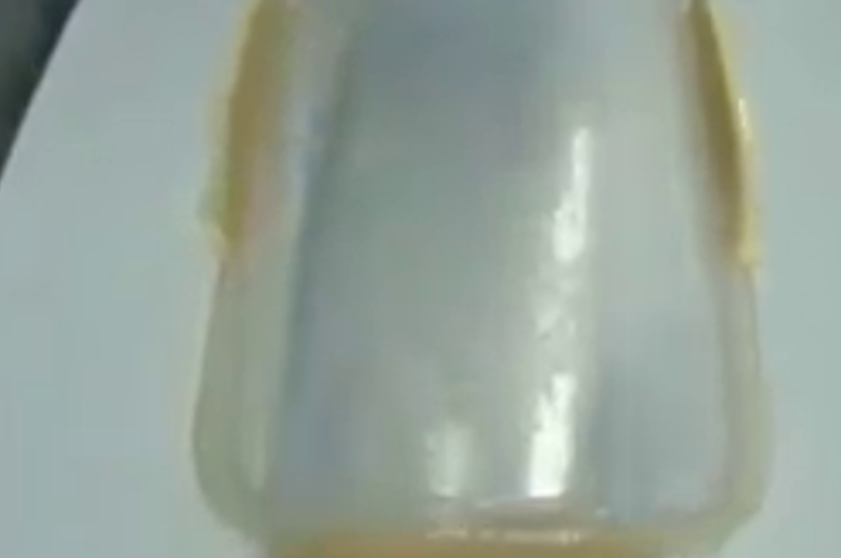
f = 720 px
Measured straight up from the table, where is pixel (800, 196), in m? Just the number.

0.000

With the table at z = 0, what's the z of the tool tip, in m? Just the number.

0.097

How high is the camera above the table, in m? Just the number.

0.235

